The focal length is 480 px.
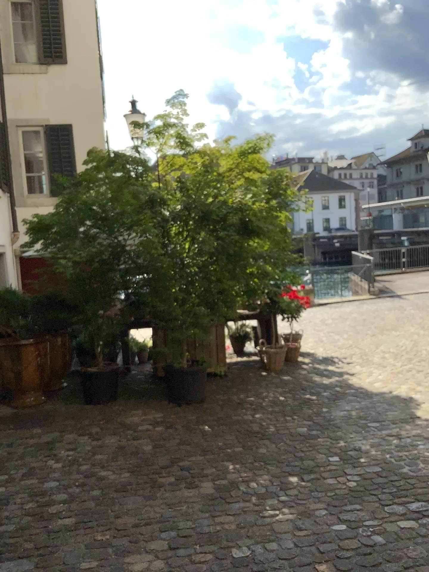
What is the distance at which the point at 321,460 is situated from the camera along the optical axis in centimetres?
349

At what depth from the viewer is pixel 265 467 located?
3.42 metres

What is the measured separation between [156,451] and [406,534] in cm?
195

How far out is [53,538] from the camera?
260 centimetres

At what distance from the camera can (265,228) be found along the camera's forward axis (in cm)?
497

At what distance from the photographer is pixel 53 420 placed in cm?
479

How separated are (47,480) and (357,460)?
2205 mm

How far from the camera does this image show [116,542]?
2539 mm

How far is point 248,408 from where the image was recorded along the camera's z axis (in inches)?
189

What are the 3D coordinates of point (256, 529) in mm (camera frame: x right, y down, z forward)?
(226, 1333, 2605)

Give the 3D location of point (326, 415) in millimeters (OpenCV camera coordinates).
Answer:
(1033, 1224, 4469)

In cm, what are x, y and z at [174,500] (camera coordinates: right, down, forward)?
(-26, 134, 298)

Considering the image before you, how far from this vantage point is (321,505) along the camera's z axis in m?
2.84

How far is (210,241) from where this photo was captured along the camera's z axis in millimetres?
4754
